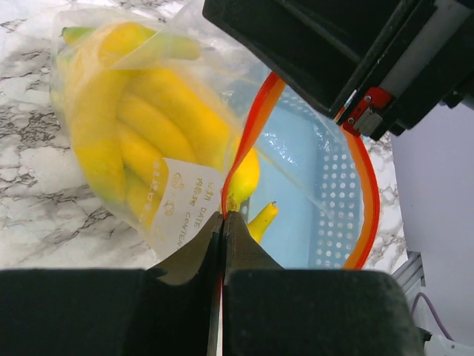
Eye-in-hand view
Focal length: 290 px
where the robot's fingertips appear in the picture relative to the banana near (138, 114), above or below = below
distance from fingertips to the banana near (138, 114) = 11.0 centimetres
